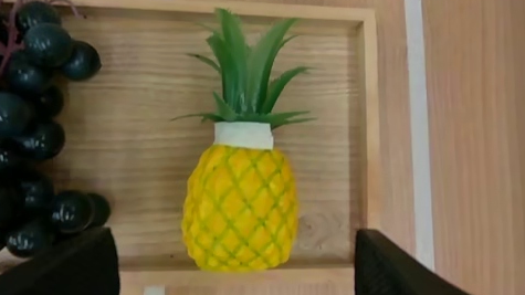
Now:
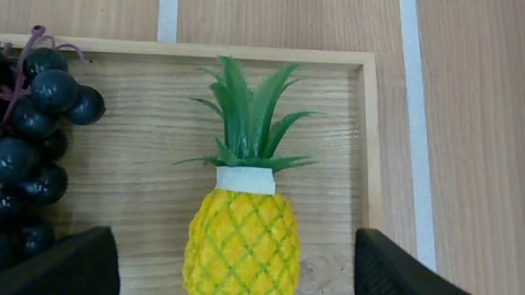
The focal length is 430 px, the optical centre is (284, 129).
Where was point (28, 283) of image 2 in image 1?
on the gripper
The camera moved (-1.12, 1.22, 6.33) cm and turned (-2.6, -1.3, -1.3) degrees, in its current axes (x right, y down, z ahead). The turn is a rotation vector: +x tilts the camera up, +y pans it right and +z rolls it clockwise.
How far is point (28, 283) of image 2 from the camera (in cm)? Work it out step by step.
Same point in image 1: it moves with the camera, so can't triangulate
Depth ≈ 7.8 cm
